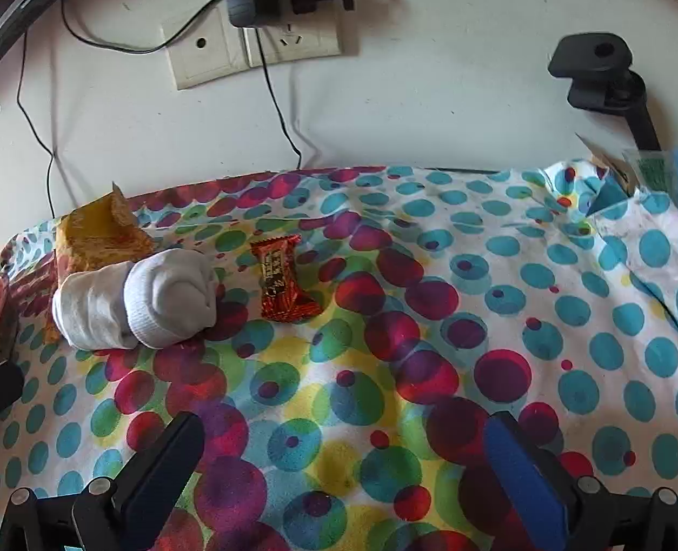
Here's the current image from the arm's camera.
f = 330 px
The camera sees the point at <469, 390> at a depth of 0.130 m.
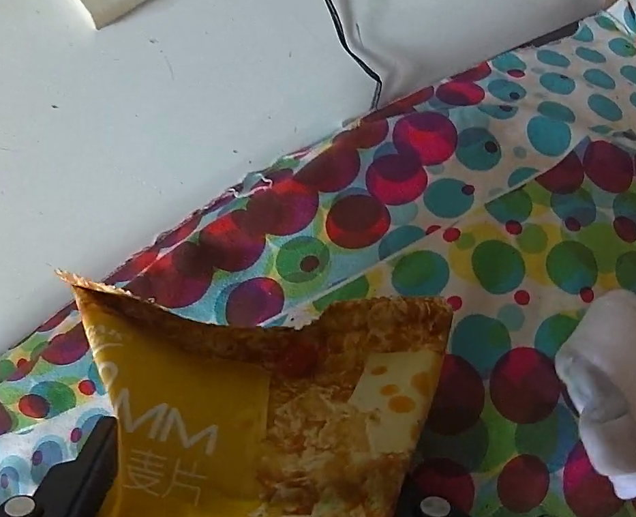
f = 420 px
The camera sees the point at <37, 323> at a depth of 0.213 m.
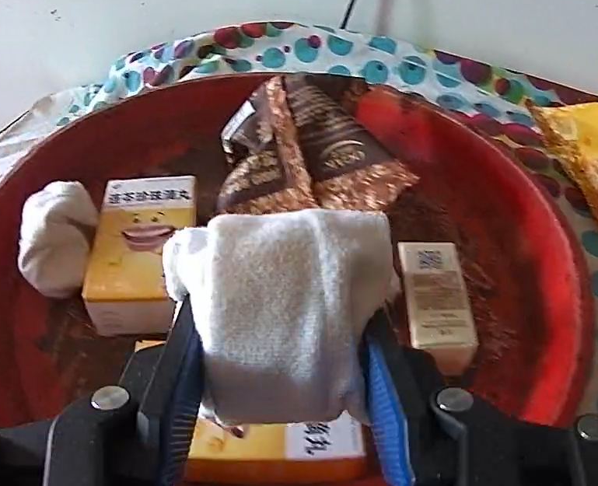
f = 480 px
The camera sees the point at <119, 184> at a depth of 0.253 m.
